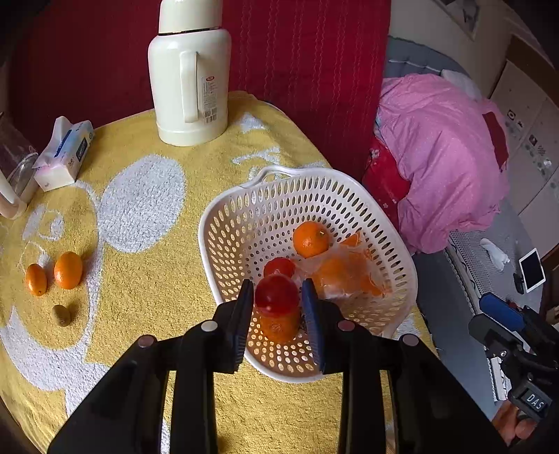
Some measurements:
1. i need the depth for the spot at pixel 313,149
about 35.4 centimeters
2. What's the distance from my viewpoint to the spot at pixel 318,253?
about 21.2 centimeters
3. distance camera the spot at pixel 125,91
about 49.7 centimeters
